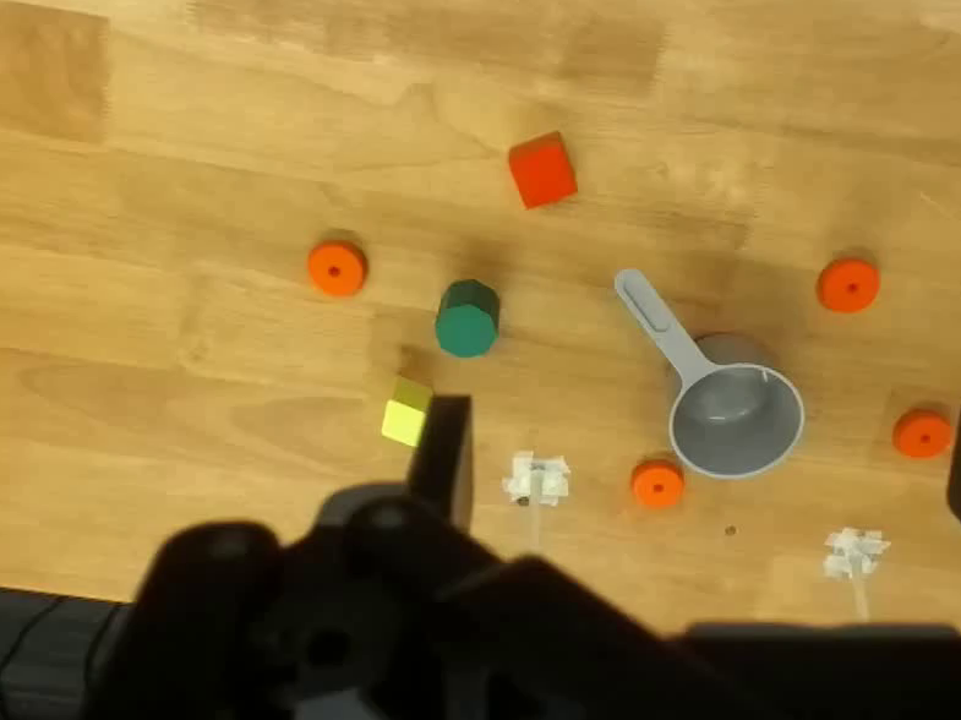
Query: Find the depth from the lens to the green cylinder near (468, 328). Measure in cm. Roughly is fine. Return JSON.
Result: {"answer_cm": 55}
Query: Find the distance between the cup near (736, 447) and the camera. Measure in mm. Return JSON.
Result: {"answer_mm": 619}
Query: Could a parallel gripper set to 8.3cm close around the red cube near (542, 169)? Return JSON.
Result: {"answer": true}
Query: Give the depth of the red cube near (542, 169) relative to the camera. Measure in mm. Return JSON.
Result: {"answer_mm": 523}
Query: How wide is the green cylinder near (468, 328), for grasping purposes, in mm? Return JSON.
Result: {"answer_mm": 39}
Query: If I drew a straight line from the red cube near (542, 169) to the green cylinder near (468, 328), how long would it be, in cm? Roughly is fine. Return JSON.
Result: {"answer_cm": 11}
